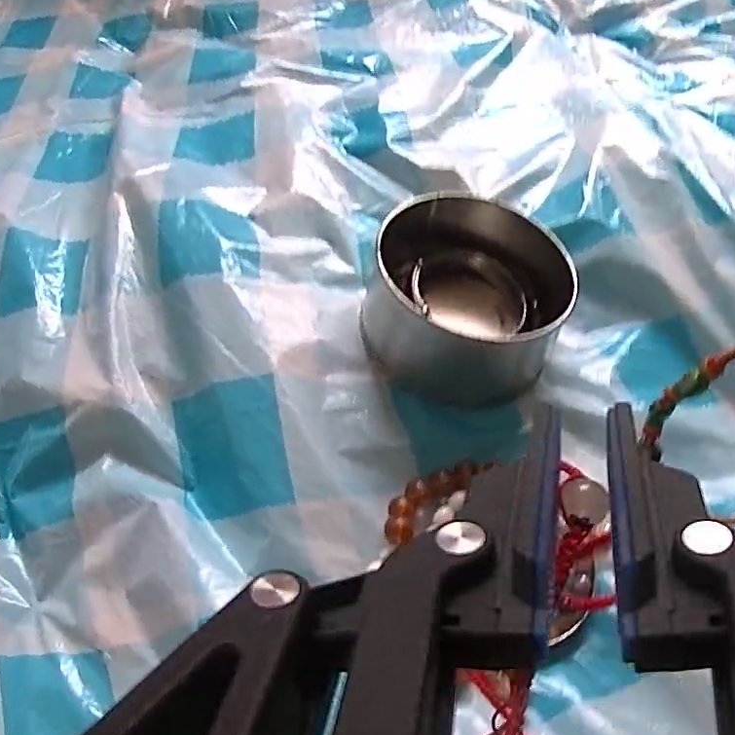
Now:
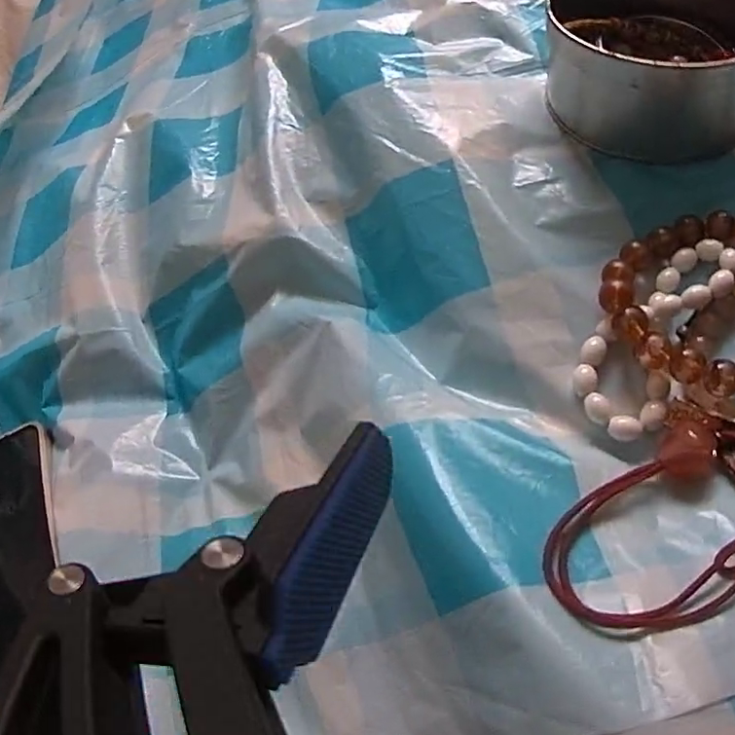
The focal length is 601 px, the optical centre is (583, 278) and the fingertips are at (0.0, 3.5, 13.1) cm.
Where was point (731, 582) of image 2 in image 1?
out of view
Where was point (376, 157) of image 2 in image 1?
[206, 353]
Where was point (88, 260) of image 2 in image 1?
out of view
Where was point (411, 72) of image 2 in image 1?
[247, 269]
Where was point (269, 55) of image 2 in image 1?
[122, 199]
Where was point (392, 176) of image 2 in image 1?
[219, 378]
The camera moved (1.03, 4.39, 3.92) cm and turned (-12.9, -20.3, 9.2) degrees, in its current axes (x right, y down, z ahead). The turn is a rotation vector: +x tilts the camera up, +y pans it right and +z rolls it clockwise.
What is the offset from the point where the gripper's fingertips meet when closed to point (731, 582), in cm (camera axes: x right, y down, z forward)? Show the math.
Match in image 1: out of view, so can't triangulate
Estimated depth: about 13.1 cm
Right of the camera: about 3.7 cm
Down from the camera: about 7.5 cm
Offset = (right, down, depth) - fingertips = (3.7, 7.5, 13.1) - (0.0, 3.5, 13.1) = (3.7, 4.0, 0.0) cm
Between the fingers? no
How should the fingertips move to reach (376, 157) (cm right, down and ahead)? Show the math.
Match in image 1: (206, 353)
Lens distortion: too large to triangulate
Estimated depth: about 22.8 cm
Right of the camera: about -8.3 cm
Down from the camera: about -4.9 cm
Offset = (right, down, depth) - fingertips = (-8.3, -4.9, 22.8) - (0.0, 3.5, 13.1) = (-8.3, -8.4, 9.7) cm
Between the fingers? no
